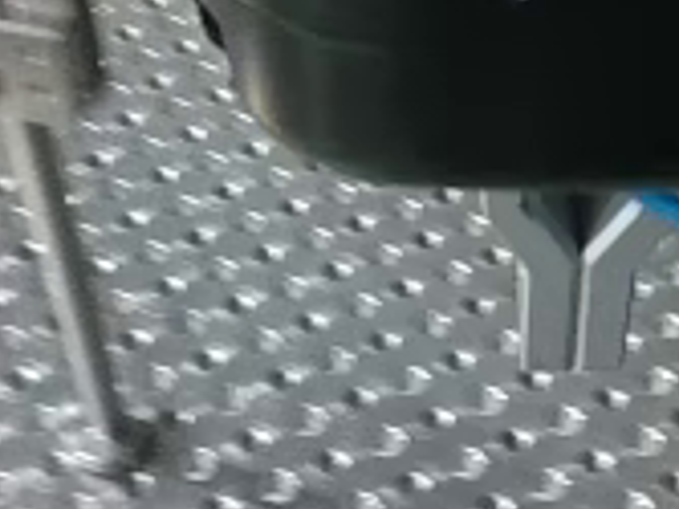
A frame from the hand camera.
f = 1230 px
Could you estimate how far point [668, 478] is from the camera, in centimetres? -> 28.7 cm.
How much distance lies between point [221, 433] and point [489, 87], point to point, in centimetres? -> 22.0 cm.
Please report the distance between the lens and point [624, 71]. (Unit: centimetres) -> 8.9 cm.
